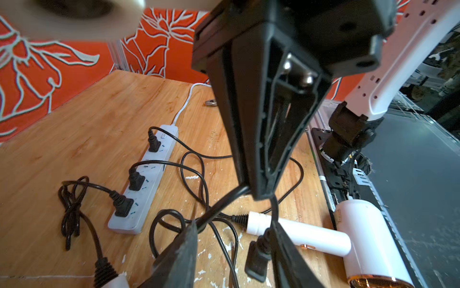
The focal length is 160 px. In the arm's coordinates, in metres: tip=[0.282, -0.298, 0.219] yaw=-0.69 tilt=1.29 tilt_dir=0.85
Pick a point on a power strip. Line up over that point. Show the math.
Power strip: at (126, 223)
Spot straight below the gripper: (221, 285)
Gap right in the image ≈ -0.152 m
Gap up in the image ≈ 0.064 m
Image right, in the arm's axes = (cos(yaw), sin(yaw)) = (cos(-0.69), sin(-0.69)) = (0.771, -0.637)
Image up, in the arm's axes = (-sin(yaw), cos(yaw)) = (0.637, 0.771)
Move = gap right × image right + gap up × image up = -0.152 × (0.771, -0.637) + 0.064 × (0.637, 0.771) = (-0.076, 0.146) m
New position = tip + move = (0.282, -0.298) + (-0.076, 0.146) = (0.206, -0.152) m
Length of the move = √((-0.076)² + 0.146²) = 0.165 m
Lined up before the move (within 0.02 m)? 0.165 ≥ 0.02, so no
